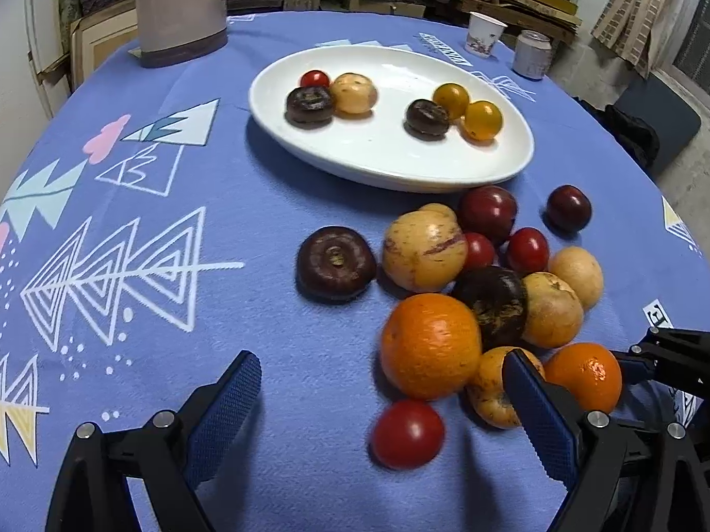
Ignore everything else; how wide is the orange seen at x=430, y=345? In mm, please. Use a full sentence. The estimated width of the orange seen at x=430, y=345 is 44 mm.
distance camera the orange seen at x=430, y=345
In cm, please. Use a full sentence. Along the camera's viewing axis, the orange seen at x=430, y=345 is 12.0 cm out.
